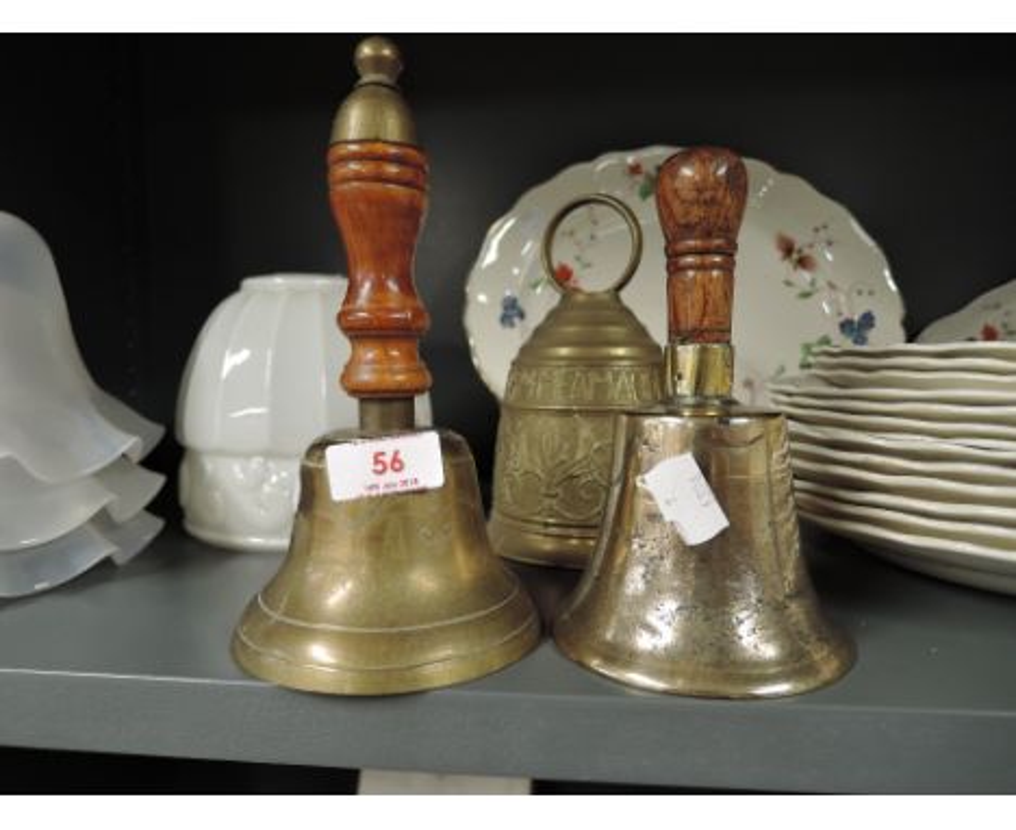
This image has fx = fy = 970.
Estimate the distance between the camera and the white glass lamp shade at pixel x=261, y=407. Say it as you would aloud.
forty-seven centimetres
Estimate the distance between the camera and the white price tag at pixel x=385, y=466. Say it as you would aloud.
thirty-five centimetres
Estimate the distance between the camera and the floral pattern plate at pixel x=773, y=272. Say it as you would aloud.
sixty centimetres
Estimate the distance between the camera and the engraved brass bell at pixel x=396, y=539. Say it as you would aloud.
thirty-six centimetres
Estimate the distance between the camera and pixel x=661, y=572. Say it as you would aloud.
thirty-five centimetres
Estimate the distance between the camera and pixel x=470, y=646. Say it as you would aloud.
thirty-five centimetres
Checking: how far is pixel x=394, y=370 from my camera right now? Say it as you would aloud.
thirty-five centimetres
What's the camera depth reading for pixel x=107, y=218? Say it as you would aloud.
sixty centimetres
